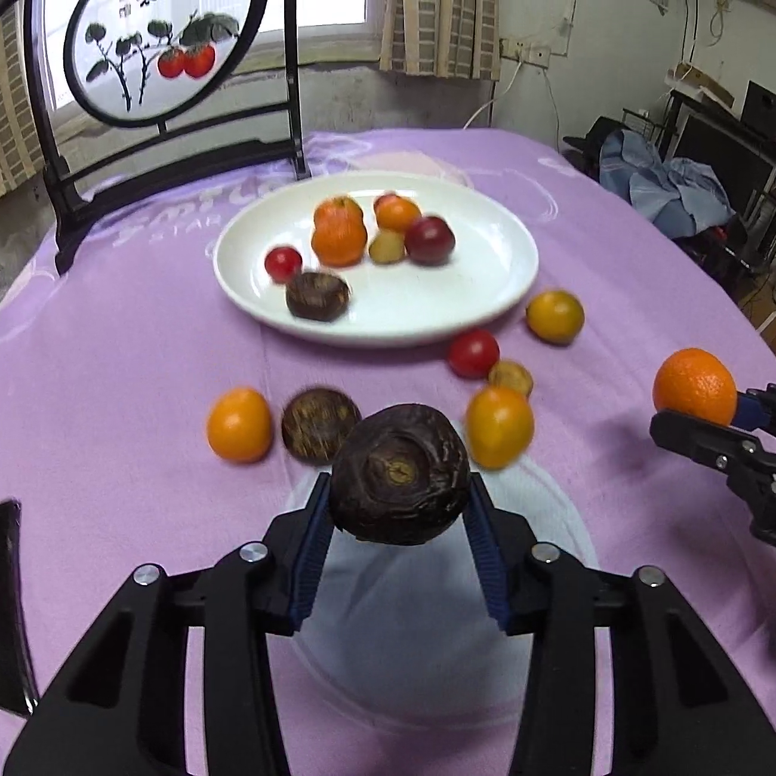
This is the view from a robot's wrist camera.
- If the camera fired its flash, would the dark brown fruit near (402, 467) catch more of that light than the red tomato near (474, 351)?
A: no B: yes
- B
- If the orange fruit near (693, 384) and the dark brown fruit near (402, 467) are sorted by x with reverse=False, which ends up last, the dark brown fruit near (402, 467) or the orange fruit near (693, 384)?
A: the orange fruit B: the dark brown fruit
- A
- Switching sharp focus from the red tomato near (474, 351) to the orange fruit near (693, 384), should the focus distance move farther or nearer?
A: farther B: nearer
- B
- Which of the image's two halves, right or left, should you print if you want the orange fruit near (693, 384) out of the print?
A: right B: left
- B
